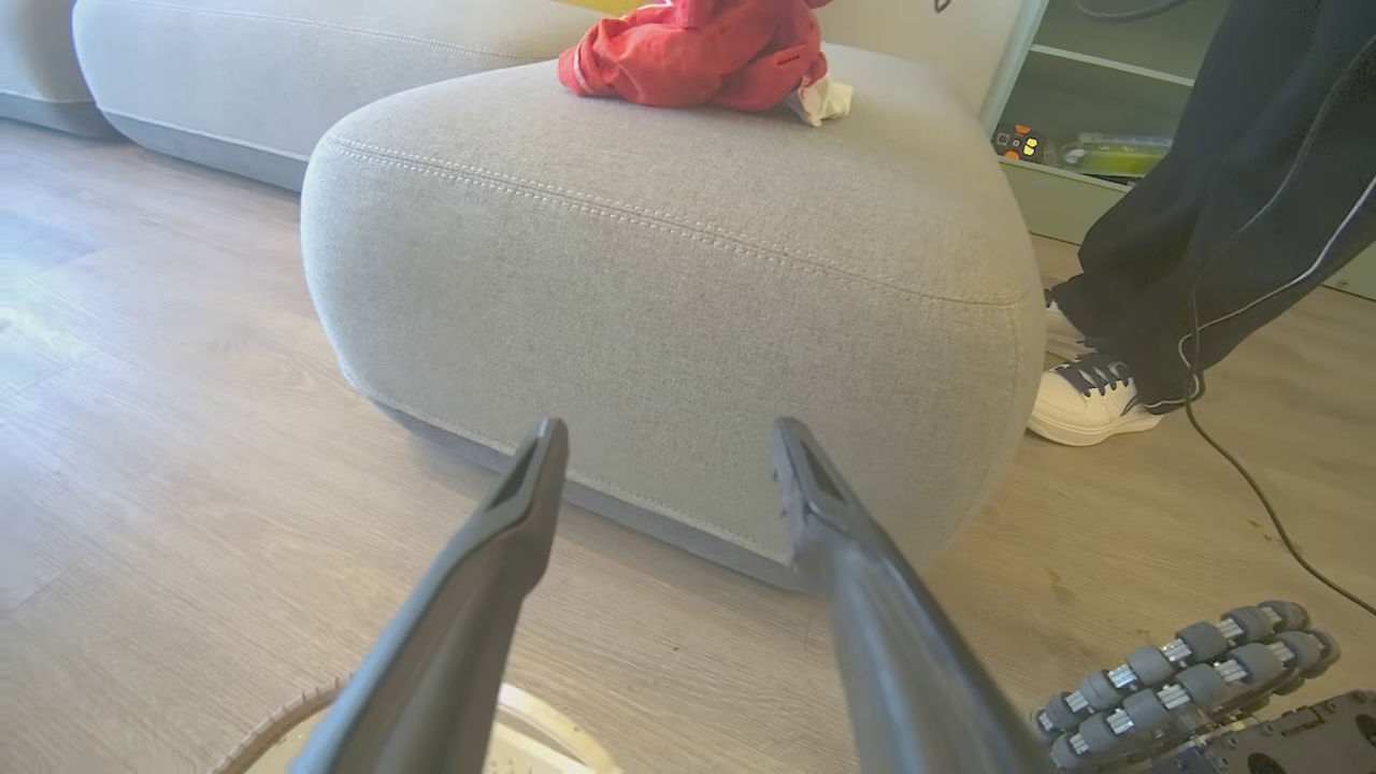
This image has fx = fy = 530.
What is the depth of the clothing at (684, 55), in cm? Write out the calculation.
True size ≈ 20.1 cm
Opposite edges: (559, 55), (825, 55)
Apparent size = 825 − 559 = 266 px
Distance = focal length × true size / apparent size = 530 × 20.1 / 266 = 40.0 cm
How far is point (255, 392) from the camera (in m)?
0.623
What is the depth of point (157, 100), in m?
0.961
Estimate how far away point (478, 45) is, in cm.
74.3
